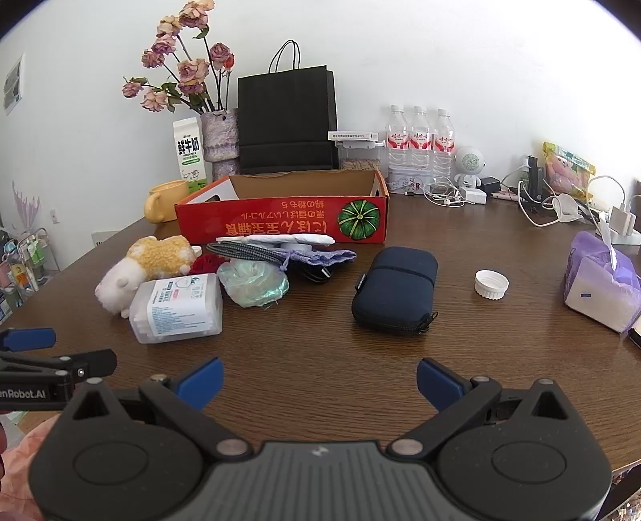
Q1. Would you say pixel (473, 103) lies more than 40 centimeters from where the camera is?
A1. yep

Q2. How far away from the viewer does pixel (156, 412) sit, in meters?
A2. 0.068

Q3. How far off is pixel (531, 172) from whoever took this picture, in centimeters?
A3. 62.9

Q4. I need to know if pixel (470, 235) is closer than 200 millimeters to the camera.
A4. nope

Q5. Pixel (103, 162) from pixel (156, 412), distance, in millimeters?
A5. 1360

